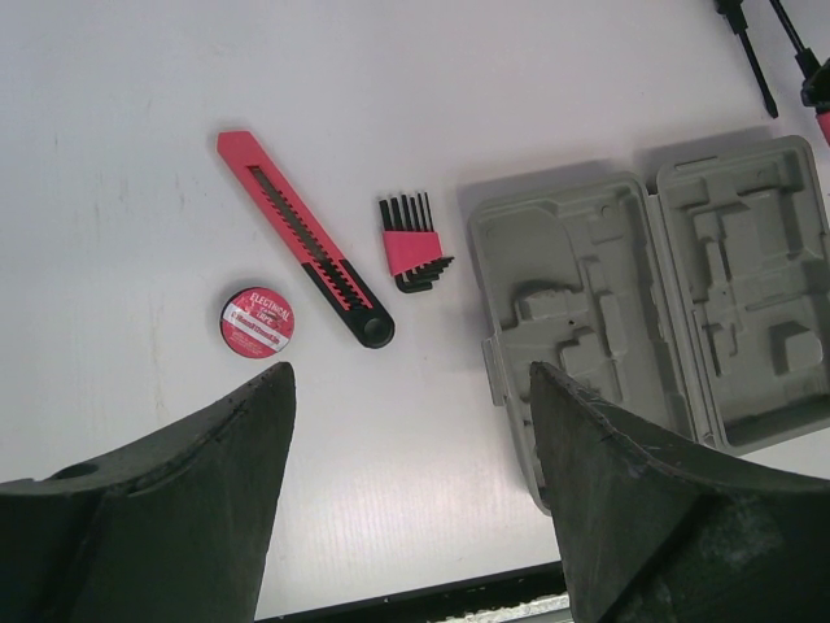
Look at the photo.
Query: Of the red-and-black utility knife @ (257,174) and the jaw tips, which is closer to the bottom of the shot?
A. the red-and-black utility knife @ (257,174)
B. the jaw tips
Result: B
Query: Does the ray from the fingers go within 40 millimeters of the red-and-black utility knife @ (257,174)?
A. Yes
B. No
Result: B
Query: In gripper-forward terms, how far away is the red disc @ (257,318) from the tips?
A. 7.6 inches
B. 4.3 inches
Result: B
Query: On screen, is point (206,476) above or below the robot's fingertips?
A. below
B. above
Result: A
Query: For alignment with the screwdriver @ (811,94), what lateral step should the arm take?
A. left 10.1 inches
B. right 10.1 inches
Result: B
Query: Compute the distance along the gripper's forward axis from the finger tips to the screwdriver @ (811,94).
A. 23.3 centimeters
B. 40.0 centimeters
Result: A
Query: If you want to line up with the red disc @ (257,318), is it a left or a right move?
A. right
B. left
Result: B
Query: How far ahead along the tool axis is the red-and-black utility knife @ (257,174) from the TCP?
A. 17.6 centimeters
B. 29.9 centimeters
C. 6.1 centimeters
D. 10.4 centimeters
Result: A
